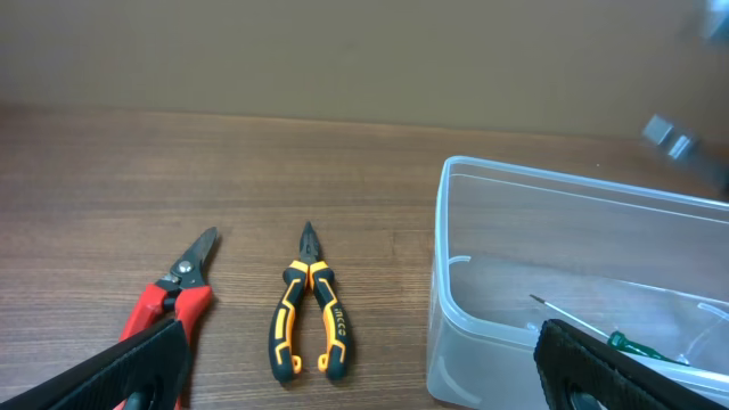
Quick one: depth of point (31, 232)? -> 337 millimetres
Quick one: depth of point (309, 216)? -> 397 millimetres
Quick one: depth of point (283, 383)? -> 247 millimetres
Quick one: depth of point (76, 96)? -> 558 millimetres
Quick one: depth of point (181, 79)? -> 558 millimetres
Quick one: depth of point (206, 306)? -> 290 millimetres
